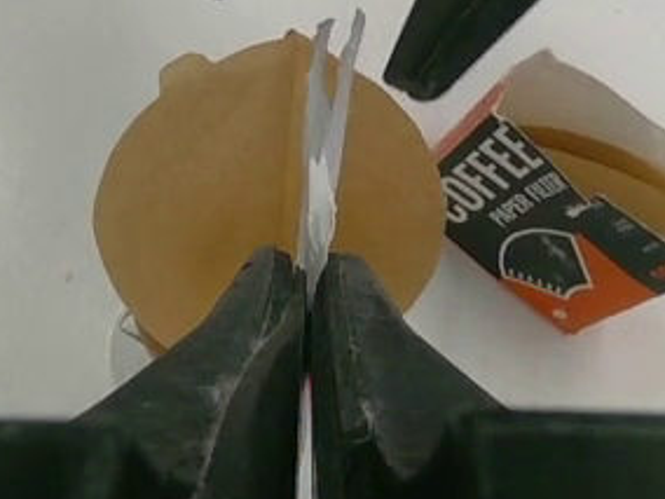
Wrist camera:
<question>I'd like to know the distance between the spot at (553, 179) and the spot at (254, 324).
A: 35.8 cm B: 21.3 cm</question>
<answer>A</answer>
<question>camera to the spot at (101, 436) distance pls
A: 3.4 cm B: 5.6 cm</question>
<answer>A</answer>
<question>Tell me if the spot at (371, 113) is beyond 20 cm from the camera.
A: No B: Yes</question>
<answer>B</answer>
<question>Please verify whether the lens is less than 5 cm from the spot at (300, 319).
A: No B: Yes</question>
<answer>A</answer>
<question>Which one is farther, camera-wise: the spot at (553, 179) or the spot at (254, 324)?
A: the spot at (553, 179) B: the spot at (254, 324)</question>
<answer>A</answer>
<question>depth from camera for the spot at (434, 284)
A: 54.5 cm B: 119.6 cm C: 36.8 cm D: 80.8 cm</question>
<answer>A</answer>
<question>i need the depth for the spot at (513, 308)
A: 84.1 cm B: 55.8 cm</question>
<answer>B</answer>
